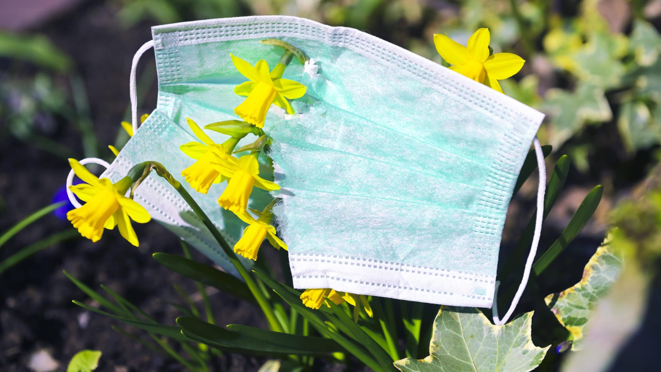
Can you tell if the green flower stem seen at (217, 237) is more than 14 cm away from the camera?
yes
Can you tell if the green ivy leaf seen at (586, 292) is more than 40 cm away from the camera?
no
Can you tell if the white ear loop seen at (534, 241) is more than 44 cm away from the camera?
no
